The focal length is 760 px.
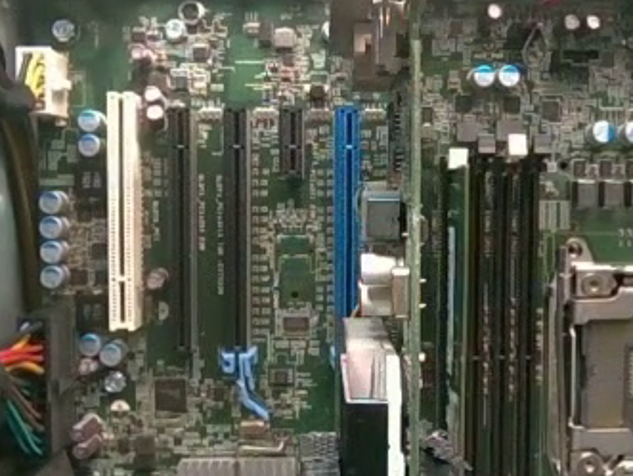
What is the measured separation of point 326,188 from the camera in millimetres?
285

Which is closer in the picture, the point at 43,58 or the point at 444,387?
the point at 43,58

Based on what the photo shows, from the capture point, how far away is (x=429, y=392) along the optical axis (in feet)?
0.938

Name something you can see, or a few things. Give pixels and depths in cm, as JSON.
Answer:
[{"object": "motherboard", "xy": [285, 295], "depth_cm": 28.7}]

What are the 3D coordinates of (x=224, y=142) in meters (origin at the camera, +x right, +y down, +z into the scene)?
(-0.034, -0.036, 0.281)

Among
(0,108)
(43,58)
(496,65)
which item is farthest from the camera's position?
(496,65)

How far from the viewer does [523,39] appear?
27.9cm

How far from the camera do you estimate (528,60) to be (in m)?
0.281

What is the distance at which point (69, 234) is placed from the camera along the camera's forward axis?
284 mm

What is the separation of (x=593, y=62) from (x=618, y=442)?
0.479 feet

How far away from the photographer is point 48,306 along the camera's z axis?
276mm

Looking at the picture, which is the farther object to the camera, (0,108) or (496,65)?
(496,65)

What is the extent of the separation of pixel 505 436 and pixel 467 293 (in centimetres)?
5.7

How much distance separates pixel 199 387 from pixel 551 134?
6.48 inches

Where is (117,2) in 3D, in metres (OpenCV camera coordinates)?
(-0.074, -0.088, 0.281)

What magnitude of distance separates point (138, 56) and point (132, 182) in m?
0.048

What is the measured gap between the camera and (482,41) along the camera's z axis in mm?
281

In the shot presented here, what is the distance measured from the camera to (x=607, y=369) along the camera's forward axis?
28.7 cm
